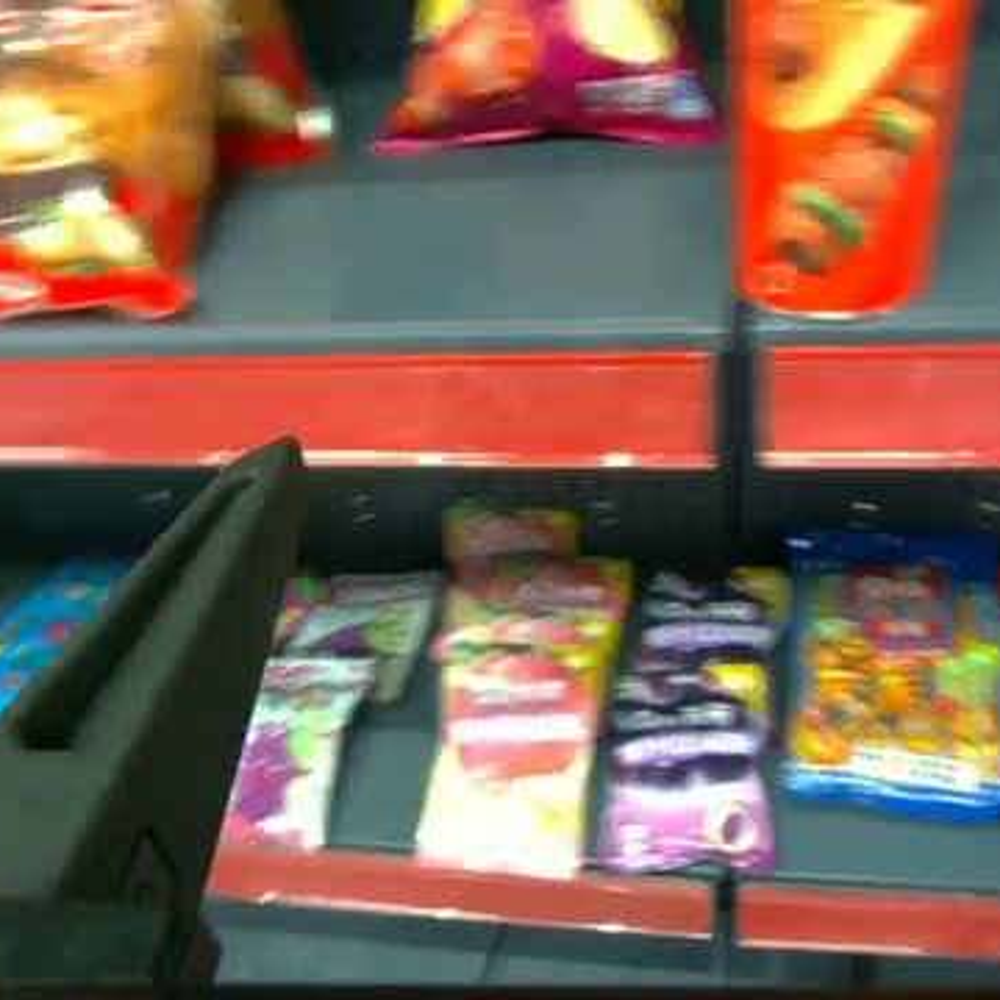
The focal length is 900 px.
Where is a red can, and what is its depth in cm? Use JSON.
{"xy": [848, 168], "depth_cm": 26.5}
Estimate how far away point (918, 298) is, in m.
0.290
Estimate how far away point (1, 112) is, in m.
0.359
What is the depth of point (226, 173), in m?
0.464
